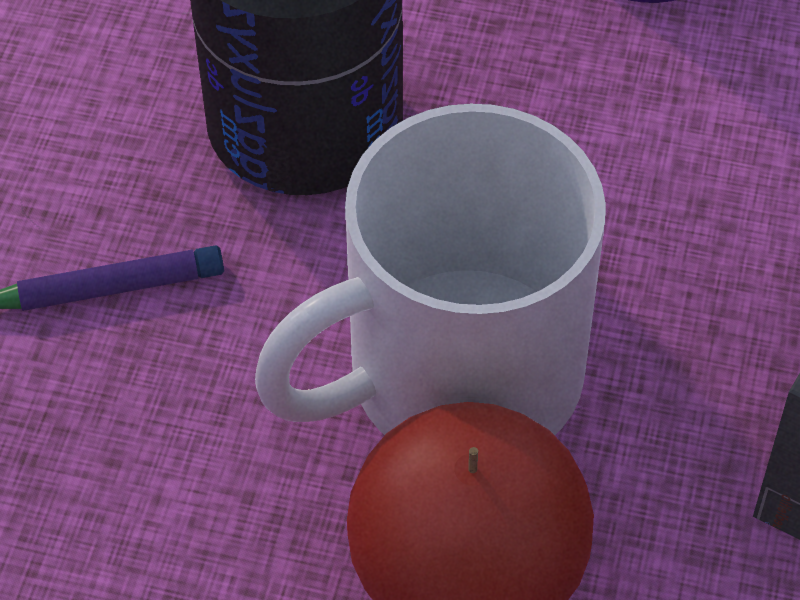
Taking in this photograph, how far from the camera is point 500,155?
25.15 inches

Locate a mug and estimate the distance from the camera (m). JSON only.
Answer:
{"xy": [458, 242], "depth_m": 0.679}

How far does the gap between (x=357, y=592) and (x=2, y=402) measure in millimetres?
132

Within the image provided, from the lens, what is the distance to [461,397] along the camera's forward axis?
621mm

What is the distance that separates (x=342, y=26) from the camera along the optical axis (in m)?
0.64

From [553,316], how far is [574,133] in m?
0.15

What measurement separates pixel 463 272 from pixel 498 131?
0.08 metres

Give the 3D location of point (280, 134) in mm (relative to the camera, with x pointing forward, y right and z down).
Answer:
(681, -39, -54)

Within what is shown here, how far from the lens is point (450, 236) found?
0.68 m

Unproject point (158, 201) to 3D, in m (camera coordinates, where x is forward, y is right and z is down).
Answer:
(0.714, -0.082, -0.034)

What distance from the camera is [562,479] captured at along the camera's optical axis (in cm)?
58.8

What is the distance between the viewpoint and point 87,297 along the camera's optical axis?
0.69m

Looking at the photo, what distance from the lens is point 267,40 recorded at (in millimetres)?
642

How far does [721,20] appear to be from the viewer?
2.485 feet

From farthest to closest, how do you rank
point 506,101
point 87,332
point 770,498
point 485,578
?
point 506,101, point 87,332, point 770,498, point 485,578

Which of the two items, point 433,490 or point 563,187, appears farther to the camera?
point 563,187

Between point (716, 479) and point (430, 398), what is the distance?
97mm

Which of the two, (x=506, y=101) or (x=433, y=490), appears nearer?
(x=433, y=490)
